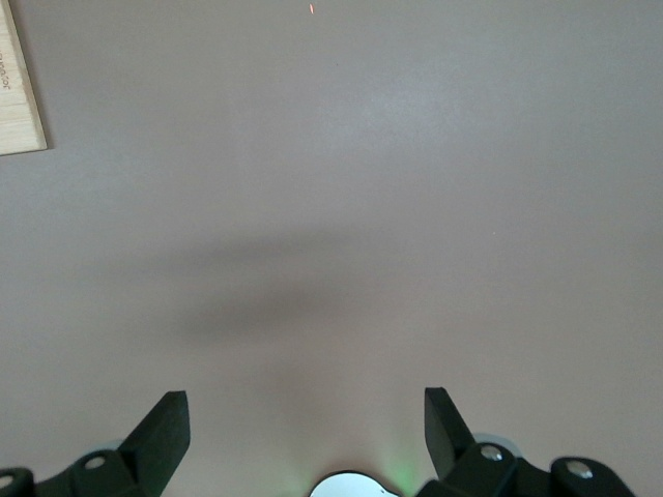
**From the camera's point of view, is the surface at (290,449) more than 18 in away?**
Yes.

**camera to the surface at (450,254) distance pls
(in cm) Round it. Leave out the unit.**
61

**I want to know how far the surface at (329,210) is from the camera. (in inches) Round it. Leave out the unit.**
24

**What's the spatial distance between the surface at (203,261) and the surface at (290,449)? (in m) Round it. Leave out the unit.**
0.36

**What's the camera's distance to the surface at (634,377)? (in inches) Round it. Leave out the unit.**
25

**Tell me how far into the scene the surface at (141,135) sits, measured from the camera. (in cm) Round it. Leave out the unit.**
59

